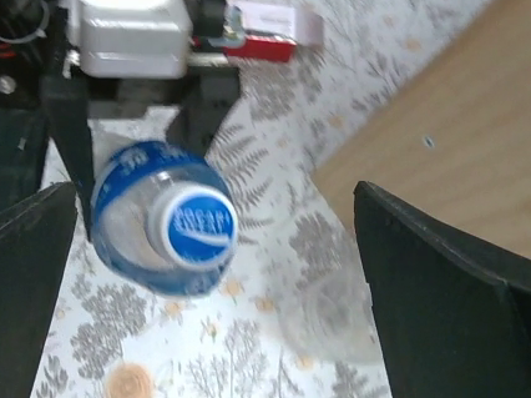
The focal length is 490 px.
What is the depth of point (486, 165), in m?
0.273
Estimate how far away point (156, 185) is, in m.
0.193
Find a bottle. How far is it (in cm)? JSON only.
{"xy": [163, 218], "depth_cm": 17.1}
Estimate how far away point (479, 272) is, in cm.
8.1
